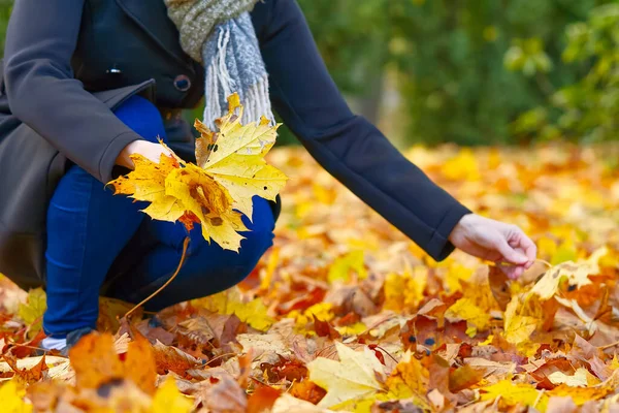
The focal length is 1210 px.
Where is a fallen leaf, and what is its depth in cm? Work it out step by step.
Location: (346, 375)
Edges: (310, 379), (382, 368)
Size in pixels = sqrt((382 - 310)**2 + (379 - 368)**2) = 73 px
Real size ~ 9.8 cm
Depth = focal length * real size / size in pixels = 1210 * 9.8 / 73 = 162.4 cm
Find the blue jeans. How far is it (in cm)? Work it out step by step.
Location: (132, 245)
Edges: (45, 253), (272, 234)
Size in pixels = sqrt((272 - 45)**2 + (253 - 234)**2) = 228 px
Real size ~ 37.6 cm
Depth = focal length * real size / size in pixels = 1210 * 37.6 / 228 = 199.5 cm
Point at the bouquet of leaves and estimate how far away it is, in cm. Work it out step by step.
Location: (210, 179)
Edges: (116, 193), (274, 141)
Size in pixels = sqrt((274 - 116)**2 + (193 - 141)**2) = 166 px
Real size ~ 23.4 cm
Depth = focal length * real size / size in pixels = 1210 * 23.4 / 166 = 170.6 cm
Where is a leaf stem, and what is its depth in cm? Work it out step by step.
Location: (166, 283)
Edges: (128, 318), (188, 236)
Size in pixels = sqrt((188 - 128)**2 + (318 - 236)**2) = 102 px
Real size ~ 15.4 cm
Depth = focal length * real size / size in pixels = 1210 * 15.4 / 102 = 182.7 cm
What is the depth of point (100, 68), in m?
2.042
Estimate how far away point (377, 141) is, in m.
2.176
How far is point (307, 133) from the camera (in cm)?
220.6
